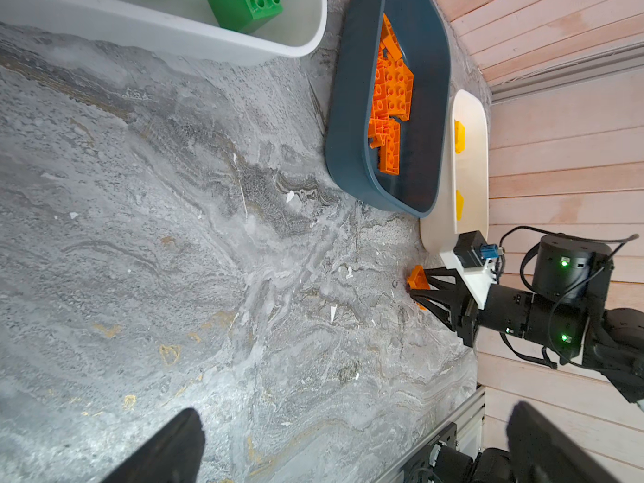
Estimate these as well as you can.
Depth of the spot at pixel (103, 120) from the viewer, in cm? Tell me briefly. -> 20.5cm.
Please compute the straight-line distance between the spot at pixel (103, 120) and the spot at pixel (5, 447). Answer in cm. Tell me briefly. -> About 17.4cm apart.
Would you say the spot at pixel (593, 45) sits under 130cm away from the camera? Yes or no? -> Yes
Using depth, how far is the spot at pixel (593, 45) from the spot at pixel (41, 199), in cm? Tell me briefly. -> Best guess: 92.7cm.
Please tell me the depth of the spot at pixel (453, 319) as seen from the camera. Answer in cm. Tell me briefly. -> 40.3cm from the camera.
